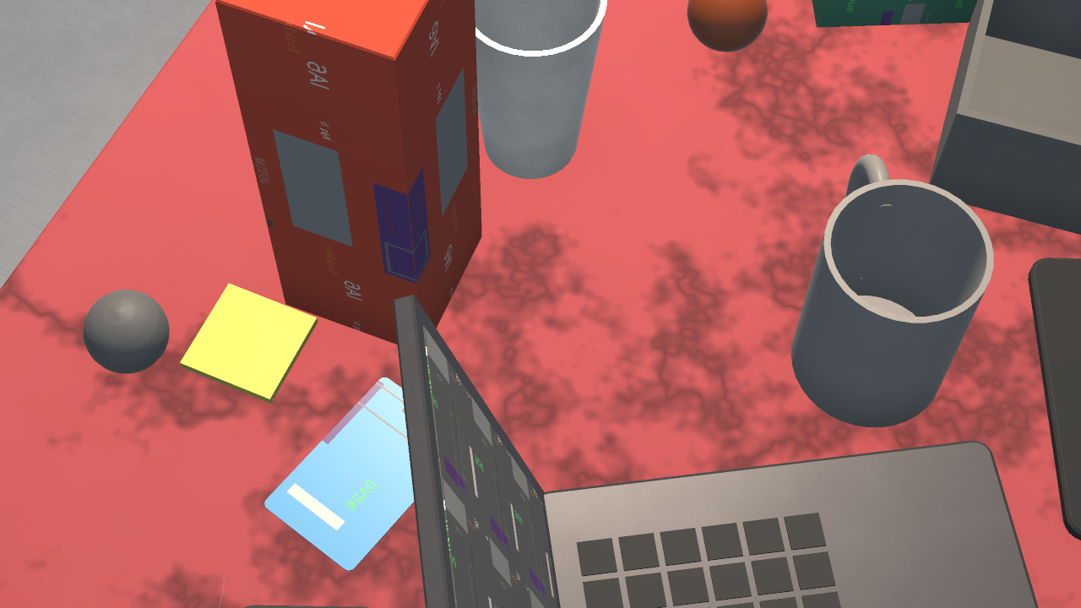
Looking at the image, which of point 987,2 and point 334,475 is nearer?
point 334,475

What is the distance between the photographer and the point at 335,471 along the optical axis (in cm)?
78.8

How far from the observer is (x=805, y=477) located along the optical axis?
2.549 feet

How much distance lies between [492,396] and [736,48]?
0.24 meters

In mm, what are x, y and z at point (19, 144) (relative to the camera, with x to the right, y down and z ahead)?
(-601, -184, 1952)

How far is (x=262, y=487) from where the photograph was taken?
78.4 cm

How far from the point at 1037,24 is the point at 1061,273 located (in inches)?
5.82

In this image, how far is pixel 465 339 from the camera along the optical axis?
0.82m

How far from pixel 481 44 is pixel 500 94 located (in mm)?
36

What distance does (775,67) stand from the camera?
91.1cm

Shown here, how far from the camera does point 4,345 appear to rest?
820 millimetres

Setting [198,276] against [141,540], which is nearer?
[141,540]

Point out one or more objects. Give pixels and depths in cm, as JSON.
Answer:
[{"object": "tile", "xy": [249, 343], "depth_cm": 81.7}, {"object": "cup", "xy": [534, 83], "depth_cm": 79.0}]

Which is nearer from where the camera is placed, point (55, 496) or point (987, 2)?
point (55, 496)

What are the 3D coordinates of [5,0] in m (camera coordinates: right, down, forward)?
(-0.651, -0.370, 2.059)

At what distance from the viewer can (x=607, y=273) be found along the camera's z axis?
33.26 inches

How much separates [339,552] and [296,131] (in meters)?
0.20

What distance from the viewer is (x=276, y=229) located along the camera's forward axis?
77.0 cm
